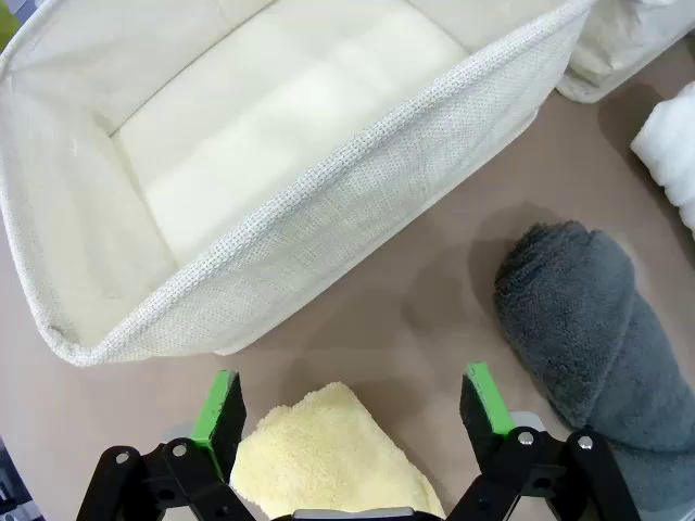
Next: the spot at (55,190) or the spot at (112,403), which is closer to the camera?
spot at (55,190)
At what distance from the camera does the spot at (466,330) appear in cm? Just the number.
23.2
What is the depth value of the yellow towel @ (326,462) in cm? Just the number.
16.8
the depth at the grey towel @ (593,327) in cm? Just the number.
15.4
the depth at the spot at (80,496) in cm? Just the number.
25.2
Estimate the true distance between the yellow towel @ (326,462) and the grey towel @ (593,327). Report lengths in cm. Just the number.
13.8
